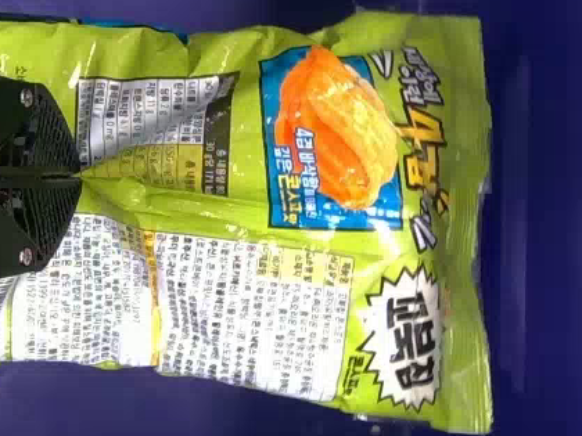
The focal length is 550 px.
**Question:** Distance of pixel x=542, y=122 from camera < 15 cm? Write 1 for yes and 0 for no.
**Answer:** 0

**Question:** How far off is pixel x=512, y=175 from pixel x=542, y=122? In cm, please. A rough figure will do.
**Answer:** Roughly 3 cm.

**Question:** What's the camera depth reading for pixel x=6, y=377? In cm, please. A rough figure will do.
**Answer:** Approximately 23 cm.

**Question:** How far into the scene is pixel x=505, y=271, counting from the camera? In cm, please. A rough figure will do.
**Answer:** The depth is 25 cm.

